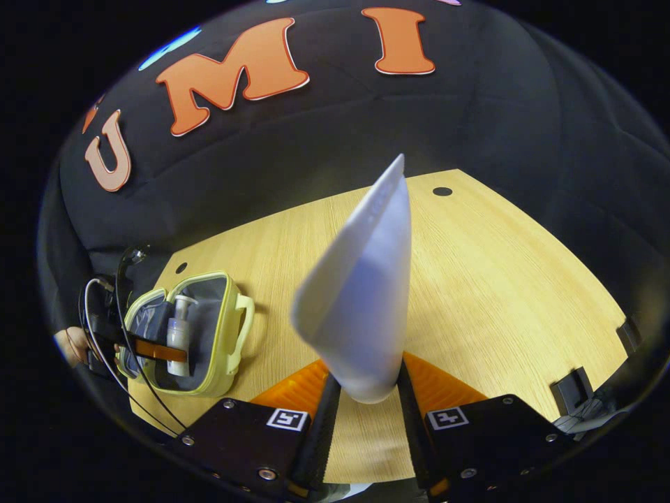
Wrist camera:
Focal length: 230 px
1. How far is the table at (509, 279) located from the spot at pixel (537, 241) (cm)?
roughly 14.8 cm
2. From where this photo was taken, how far away is the table at (509, 279) (cm)?
roughly 29.3 cm
3. How far are the spot at pixel (508, 357) and the spot at pixel (289, 330) from each other (cm)?
roughly 34.7 cm
4. Which object, the spot at pixel (470, 397) or the spot at pixel (537, 241), has more distance to the camera?
the spot at pixel (537, 241)
5. Out of the spot at pixel (474, 207) and the spot at pixel (196, 212), which is closer in?
the spot at pixel (474, 207)
